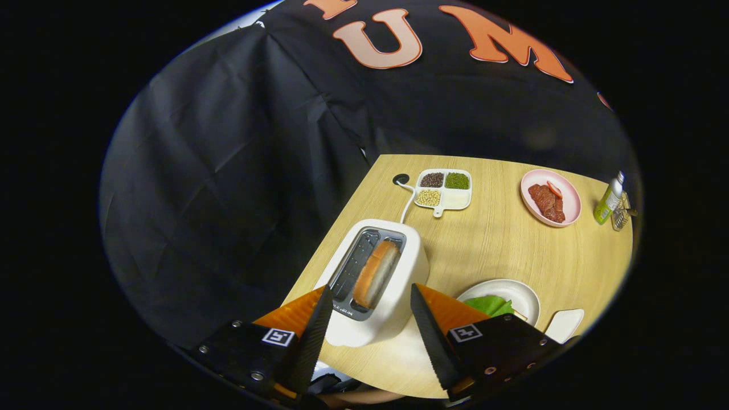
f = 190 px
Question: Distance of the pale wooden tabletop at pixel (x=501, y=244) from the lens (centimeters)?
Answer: approximately 33.1 centimeters

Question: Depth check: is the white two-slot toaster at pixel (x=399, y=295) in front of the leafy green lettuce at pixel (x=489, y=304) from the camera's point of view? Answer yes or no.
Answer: yes

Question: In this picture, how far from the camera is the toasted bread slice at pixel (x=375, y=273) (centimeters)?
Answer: approximately 18.6 centimeters

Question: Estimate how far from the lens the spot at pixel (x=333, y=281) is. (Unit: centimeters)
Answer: approximately 24.9 centimeters

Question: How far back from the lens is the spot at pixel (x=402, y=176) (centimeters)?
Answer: approximately 59.1 centimeters

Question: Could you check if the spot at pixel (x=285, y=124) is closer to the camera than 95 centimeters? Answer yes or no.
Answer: yes

